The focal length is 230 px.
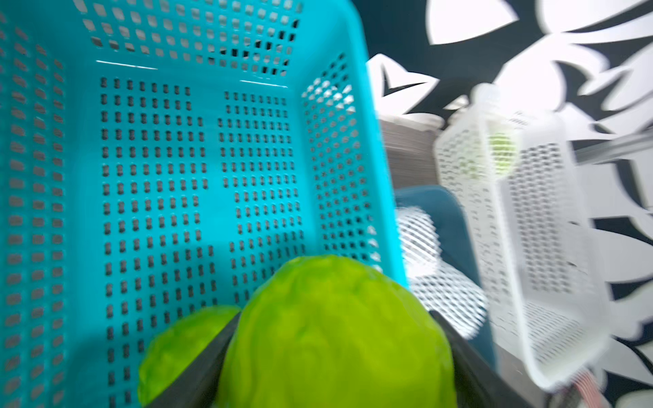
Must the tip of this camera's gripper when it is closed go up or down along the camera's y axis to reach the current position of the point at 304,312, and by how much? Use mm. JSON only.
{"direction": "up", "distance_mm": 19}

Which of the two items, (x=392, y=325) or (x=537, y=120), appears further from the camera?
(x=537, y=120)

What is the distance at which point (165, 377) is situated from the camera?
0.445ft

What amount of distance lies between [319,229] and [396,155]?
0.180m

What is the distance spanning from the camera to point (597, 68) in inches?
12.67

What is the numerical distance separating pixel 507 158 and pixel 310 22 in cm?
33.5

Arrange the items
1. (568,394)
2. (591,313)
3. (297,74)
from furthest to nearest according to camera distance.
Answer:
(568,394) → (591,313) → (297,74)

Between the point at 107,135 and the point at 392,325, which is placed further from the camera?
the point at 107,135

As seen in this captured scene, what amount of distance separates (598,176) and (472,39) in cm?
58.1

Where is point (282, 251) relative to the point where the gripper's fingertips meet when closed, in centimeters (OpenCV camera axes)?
(-5.4, 0.4, 14.9)

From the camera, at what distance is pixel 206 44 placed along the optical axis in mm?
213

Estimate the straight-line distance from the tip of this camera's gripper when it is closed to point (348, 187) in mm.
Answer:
138

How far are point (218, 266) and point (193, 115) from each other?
142 millimetres

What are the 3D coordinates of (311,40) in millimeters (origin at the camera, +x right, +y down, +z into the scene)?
(-21, -147, 230)

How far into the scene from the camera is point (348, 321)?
0.206 ft

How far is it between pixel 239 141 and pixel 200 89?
0.061 meters

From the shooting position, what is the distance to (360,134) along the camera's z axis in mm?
203

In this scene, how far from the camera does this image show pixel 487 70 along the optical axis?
12.43 inches

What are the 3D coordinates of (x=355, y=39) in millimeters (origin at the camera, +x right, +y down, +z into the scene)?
(21, -131, 203)

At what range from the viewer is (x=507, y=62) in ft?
0.999

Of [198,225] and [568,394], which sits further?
[568,394]

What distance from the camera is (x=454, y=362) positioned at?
0.063 m

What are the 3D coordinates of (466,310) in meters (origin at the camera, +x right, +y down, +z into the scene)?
(0.156, 0.125, 0.265)

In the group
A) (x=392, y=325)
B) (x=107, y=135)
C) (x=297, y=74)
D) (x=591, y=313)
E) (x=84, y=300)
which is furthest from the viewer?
(x=591, y=313)

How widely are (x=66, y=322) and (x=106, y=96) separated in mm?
171

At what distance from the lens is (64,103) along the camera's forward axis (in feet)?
0.585

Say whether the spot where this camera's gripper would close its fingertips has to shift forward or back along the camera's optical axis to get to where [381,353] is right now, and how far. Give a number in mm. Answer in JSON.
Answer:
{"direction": "back", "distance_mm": 37}
